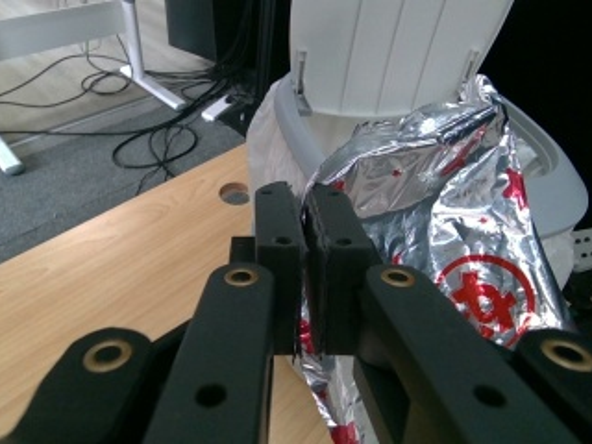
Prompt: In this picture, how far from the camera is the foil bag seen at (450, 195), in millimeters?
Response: 133

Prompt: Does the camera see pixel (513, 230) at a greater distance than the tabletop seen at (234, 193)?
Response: No.

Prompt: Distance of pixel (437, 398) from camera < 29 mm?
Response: No.

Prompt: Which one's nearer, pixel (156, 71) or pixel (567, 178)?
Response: pixel (567, 178)

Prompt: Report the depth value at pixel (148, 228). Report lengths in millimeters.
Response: 506

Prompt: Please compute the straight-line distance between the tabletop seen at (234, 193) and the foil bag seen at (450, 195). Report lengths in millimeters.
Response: 471

